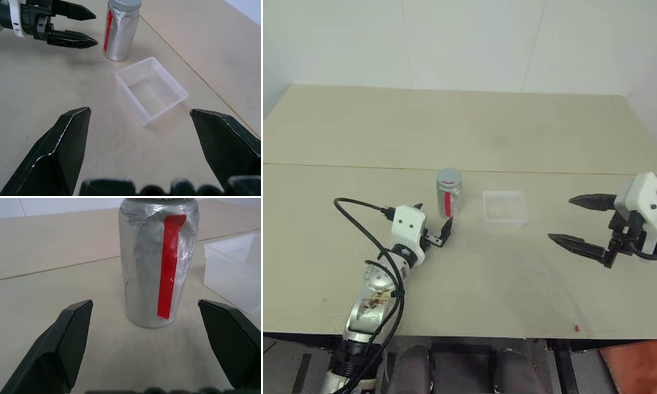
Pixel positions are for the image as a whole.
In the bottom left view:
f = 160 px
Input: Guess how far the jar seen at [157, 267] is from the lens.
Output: I'd estimate 0.108m.
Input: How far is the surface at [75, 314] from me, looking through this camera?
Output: That's 0.075m.
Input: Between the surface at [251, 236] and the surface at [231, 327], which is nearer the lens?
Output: Pretty sure it's the surface at [231, 327].
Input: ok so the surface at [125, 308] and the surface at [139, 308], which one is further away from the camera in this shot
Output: The surface at [125, 308] is more distant.
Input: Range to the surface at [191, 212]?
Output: The depth is 0.093m.
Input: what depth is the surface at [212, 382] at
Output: Looks like 0.105m.
